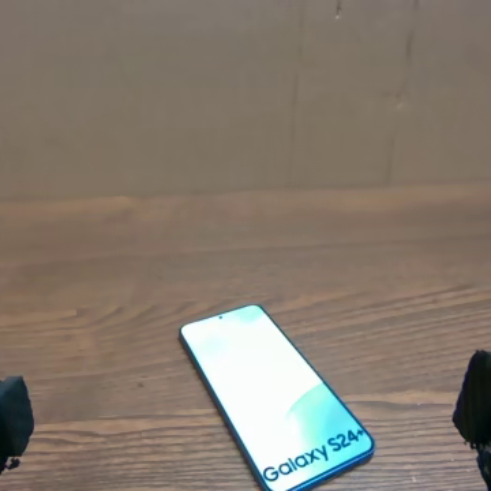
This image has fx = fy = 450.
Estimate the camera's range to the phone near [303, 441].
approximately 267 mm
In the end effector frame, what up/down move lines me up with the phone?
down 151 mm
Which way, and how far, should the hand shift sideways to be centered on the phone?
right 45 mm
